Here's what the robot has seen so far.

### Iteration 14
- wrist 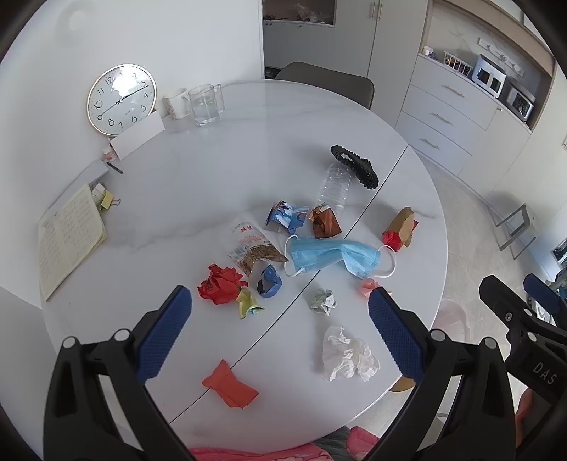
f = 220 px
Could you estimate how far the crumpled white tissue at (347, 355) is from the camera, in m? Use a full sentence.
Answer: The crumpled white tissue at (347, 355) appears at a camera distance of 0.27m.

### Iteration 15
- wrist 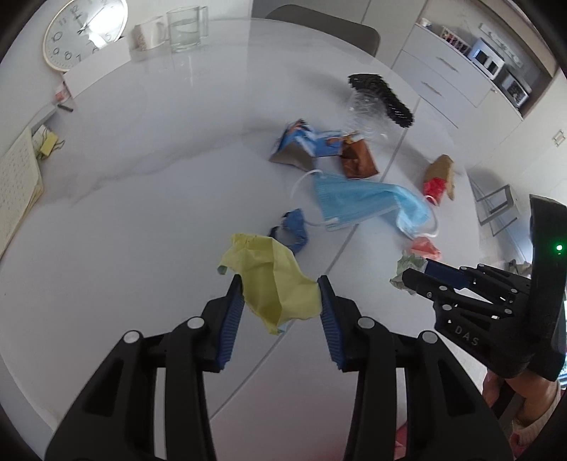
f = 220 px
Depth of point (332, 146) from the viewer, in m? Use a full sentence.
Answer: Point (332, 146) appears at a camera distance of 0.23m.
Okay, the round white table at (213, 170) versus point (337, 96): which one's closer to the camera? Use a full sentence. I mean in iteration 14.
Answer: Of point (337, 96) and the round white table at (213, 170), the one nearer the lens is the round white table at (213, 170).
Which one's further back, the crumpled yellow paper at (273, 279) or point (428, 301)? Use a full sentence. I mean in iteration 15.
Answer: Depth comparison of the crumpled yellow paper at (273, 279) and point (428, 301): the farther is point (428, 301).

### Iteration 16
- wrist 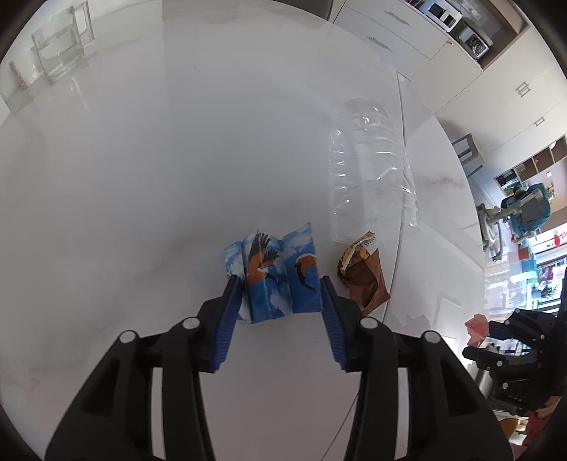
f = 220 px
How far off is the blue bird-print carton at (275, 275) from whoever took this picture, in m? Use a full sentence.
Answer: The blue bird-print carton at (275, 275) is at a depth of 0.10m.
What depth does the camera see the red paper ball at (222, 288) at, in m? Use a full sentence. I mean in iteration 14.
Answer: The distance between the lens and the red paper ball at (222, 288) is 0.32m.
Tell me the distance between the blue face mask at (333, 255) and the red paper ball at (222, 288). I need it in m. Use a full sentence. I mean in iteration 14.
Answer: The actual distance between the blue face mask at (333, 255) and the red paper ball at (222, 288) is close to 0.18m.
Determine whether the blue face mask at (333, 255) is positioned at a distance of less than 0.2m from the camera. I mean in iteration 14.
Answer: no
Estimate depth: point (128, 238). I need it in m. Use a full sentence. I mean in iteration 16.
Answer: The estimated depth of point (128, 238) from the camera is 0.13m.
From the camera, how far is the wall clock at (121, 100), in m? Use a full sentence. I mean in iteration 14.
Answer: The distance from the camera to the wall clock at (121, 100) is 0.47m.
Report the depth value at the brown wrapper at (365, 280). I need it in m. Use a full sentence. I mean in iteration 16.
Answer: Relative to the camera, the brown wrapper at (365, 280) sits at a depth of 0.16m.
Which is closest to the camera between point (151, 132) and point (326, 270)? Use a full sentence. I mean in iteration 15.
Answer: Weighing point (151, 132) against point (326, 270) for camera distance, the nearer is point (326, 270).
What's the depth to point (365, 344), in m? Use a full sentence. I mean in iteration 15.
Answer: The camera is separated from point (365, 344) by 0.07m.
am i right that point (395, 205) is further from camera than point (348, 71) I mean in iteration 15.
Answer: no
